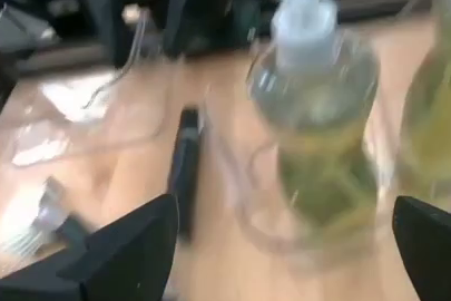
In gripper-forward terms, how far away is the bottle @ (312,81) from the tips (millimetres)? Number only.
90
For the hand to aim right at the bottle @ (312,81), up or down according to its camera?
up
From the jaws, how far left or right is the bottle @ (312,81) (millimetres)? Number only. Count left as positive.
-20
